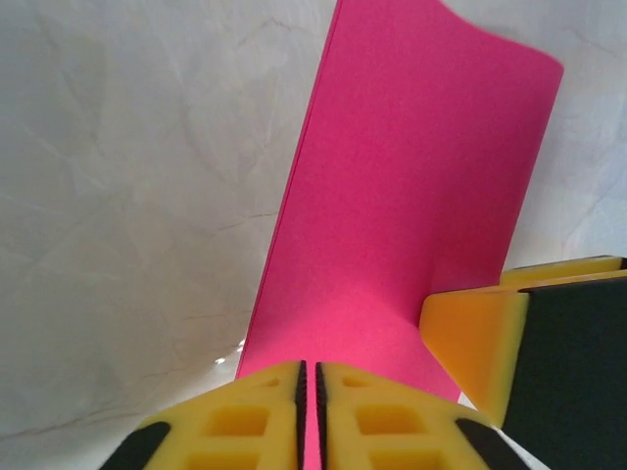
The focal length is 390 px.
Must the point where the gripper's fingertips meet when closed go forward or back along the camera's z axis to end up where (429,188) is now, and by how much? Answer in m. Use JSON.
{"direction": "forward", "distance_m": 0.031}

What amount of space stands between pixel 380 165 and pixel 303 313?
0.05 m

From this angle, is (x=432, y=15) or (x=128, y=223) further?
(x=432, y=15)

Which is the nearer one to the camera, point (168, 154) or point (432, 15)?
point (168, 154)

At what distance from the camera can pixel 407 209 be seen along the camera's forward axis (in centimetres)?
12.0

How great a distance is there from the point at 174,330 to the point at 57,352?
23 millimetres

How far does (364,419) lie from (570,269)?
0.376 feet

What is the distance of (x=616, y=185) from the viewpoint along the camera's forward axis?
0.23 metres

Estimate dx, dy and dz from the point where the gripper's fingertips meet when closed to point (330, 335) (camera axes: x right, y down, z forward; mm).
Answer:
(6, -5, 24)

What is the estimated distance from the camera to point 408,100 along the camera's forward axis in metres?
0.11

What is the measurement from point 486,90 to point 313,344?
3.93 inches

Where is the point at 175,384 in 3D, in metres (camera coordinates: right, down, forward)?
(-0.031, 0.035, 0.091)

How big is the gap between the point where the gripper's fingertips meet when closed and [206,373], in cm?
2.6

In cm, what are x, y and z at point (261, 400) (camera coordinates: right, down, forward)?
(-0.9, 3.0, 7.0)

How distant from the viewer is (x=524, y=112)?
0.14 m

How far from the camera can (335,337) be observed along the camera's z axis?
11.8cm

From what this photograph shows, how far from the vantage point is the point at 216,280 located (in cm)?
8.9

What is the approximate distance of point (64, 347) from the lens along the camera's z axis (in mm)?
74

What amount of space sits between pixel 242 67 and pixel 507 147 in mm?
102

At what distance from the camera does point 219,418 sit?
0.07m

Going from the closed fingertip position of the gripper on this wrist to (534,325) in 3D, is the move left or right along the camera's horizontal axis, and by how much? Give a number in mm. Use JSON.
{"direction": "right", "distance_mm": 53}

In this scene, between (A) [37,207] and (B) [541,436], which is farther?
(B) [541,436]

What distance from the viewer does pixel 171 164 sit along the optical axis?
7.6cm

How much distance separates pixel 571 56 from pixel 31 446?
217 mm

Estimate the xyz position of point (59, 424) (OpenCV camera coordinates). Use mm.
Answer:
(-50, 38, 77)
